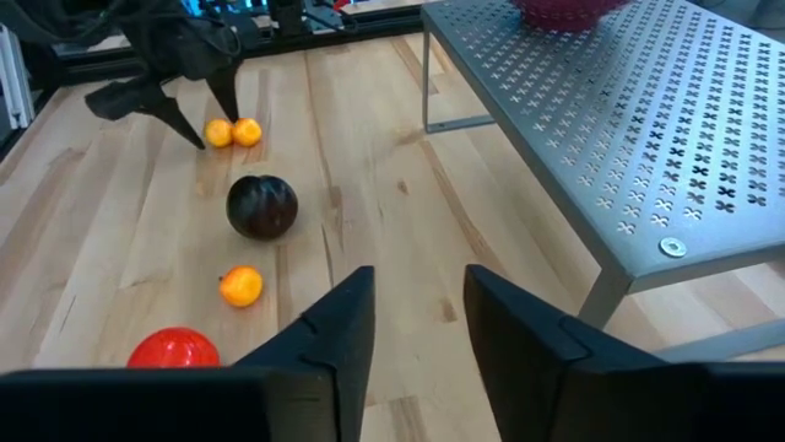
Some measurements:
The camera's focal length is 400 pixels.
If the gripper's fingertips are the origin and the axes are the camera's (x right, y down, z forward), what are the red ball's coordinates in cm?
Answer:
[-14.4, 6.2, 13.8]
